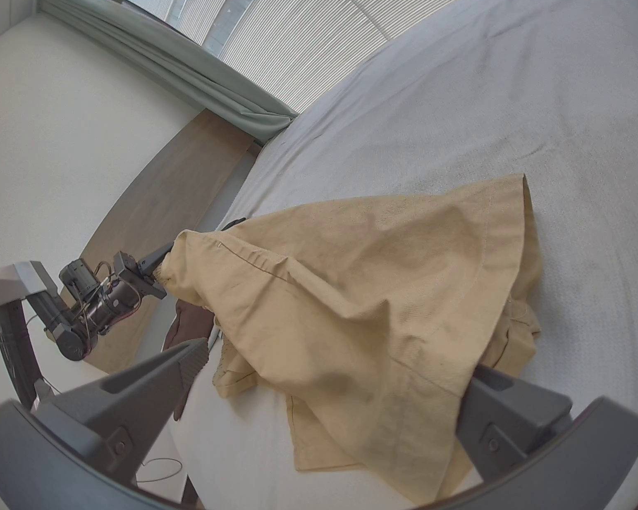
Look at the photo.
Prompt: Is the spot at pixel (209, 292) or is the spot at pixel (203, 250) the farther one from the camera?
Response: Farther: the spot at pixel (203, 250)

Prompt: the camera and the spot at pixel (253, 349) more than 11 inches apart? (Y/N)
Response: N

Prompt: Less than 70 inches from the camera: is that where the spot at pixel (161, 113) is? (Y/N)
Response: Y

Prompt: please estimate depth for the spot at pixel (215, 266)
Response: Approximately 8.9 inches.

Prompt: I'd like the distance from the camera to the spot at pixel (240, 310).
Response: It's roughly 7.5 inches from the lens.

Prompt: Guess how far the spot at pixel (165, 76) is from the lens.
Response: The spot at pixel (165, 76) sits about 31.7 inches away.

